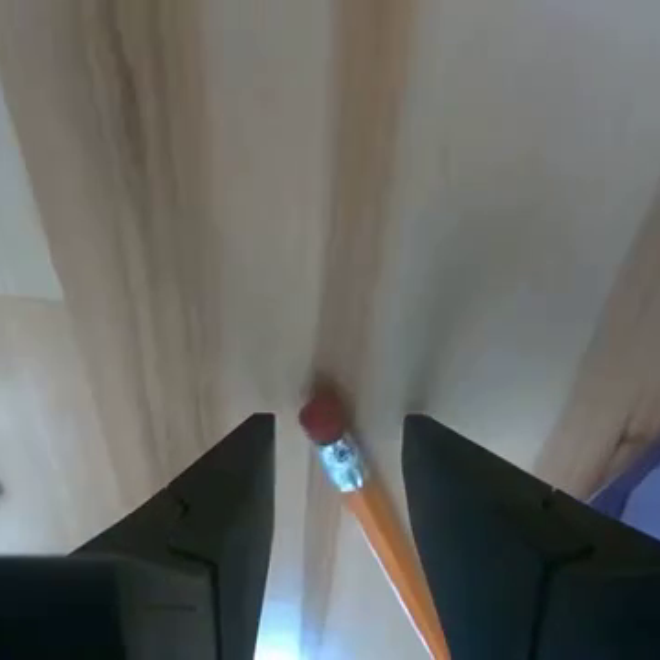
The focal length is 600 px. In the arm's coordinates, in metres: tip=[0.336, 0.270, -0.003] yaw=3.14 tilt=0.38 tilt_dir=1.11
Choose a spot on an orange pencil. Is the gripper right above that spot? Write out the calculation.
Orange pencil: pixel (325, 413)
Going straight down, the gripper lands at: (342, 435)
Gap right in the picture ≈ -0.004 m
Gap up in the picture ≈ 0.003 m
Picture right, in the arm's axes = (cos(yaw), sin(yaw)) = (cos(3.14), sin(3.14)) = (-1.000, 0.002)
Picture up, in the arm's axes = (-sin(yaw), cos(yaw)) = (-0.002, -1.000)
Move = gap right · picture right + gap up · picture up = -0.004 · (-1.000, 0.002) + 0.003 · (-0.002, -1.000) = (0.004, -0.003) m
Target = tip + move = (0.336, 0.270) + (0.004, -0.003) = (0.340, 0.267) m
Distance to move = √(0.004² + (-0.003)²) = 0.005 m
Lined up (within 0.02 m)? 0.005 < 0.02, so yes
